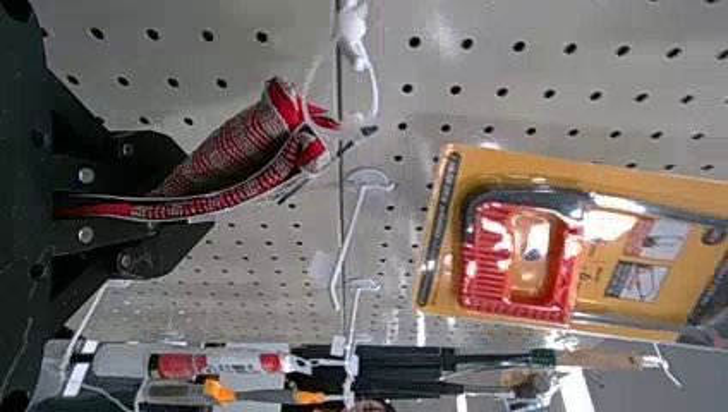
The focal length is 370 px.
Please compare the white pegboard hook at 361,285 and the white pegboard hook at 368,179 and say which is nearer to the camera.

The white pegboard hook at 368,179

